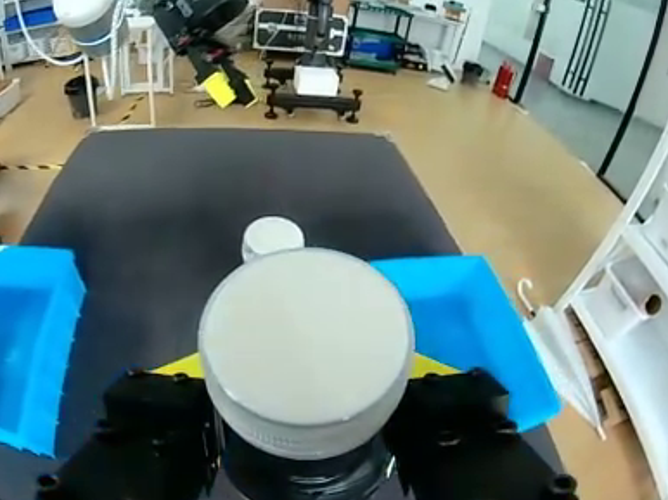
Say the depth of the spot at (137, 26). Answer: around 1.56 m
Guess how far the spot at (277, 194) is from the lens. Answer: around 0.59 m
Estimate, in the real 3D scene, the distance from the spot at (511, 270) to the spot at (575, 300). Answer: around 0.39 m
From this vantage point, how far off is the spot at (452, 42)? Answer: around 3.95 m
